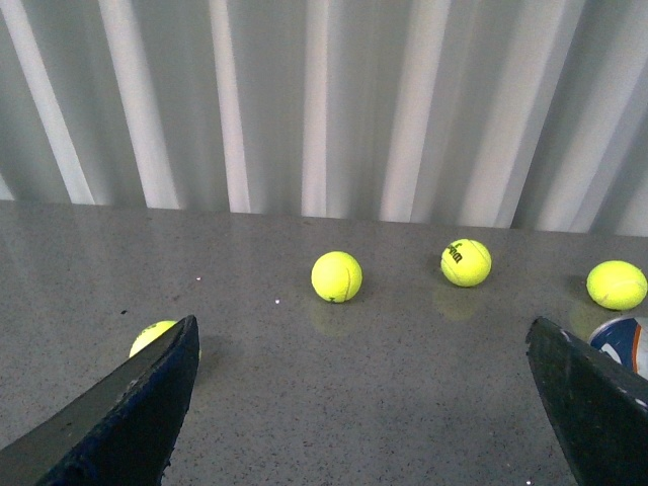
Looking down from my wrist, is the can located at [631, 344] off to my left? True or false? false
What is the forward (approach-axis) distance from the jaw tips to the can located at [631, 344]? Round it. 7 in
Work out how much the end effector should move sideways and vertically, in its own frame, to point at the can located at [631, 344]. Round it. right 10 in; down 6 in
